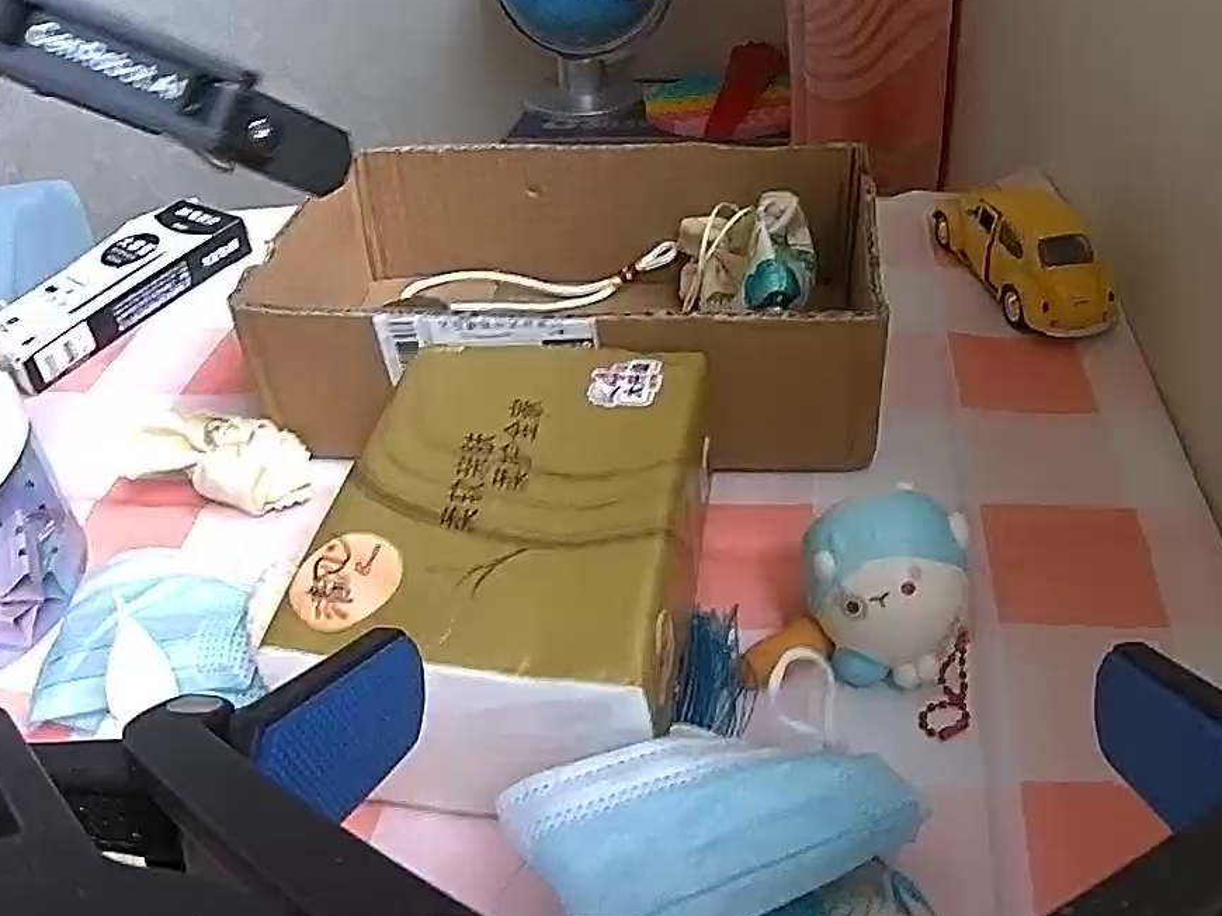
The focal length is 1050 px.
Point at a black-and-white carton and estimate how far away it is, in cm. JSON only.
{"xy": [113, 291], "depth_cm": 44.7}
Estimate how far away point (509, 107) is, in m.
1.341
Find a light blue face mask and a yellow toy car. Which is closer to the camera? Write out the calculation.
Light blue face mask: pixel (710, 825), depth ≈ 20.1 cm
Yellow toy car: pixel (1033, 263), depth ≈ 42.9 cm
Compare the depths: 20.1 < 42.9
Closer to the camera: light blue face mask
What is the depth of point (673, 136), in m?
1.111
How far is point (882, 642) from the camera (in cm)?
27.2
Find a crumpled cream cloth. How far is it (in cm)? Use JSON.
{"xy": [239, 460], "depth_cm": 32.9}
